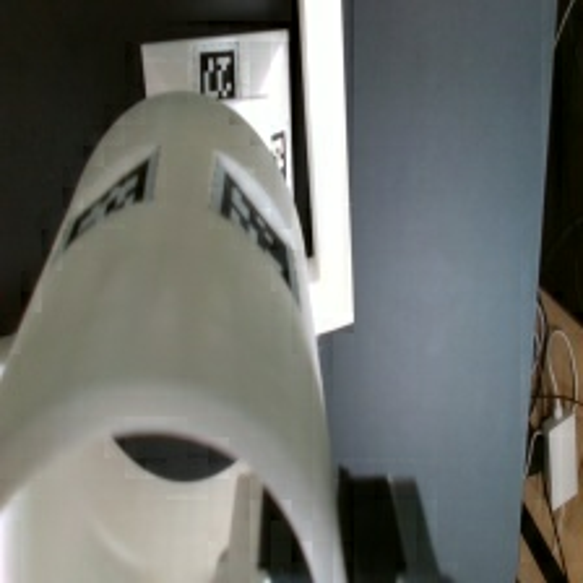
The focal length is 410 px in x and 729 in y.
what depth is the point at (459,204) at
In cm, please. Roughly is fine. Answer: 29 centimetres
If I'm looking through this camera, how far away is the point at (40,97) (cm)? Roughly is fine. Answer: 24 centimetres
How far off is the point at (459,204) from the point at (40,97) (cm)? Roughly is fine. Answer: 27 centimetres
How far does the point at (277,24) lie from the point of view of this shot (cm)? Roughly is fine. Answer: 25 centimetres
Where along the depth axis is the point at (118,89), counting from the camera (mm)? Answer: 249 millimetres
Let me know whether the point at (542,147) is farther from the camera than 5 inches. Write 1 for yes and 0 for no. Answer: 1
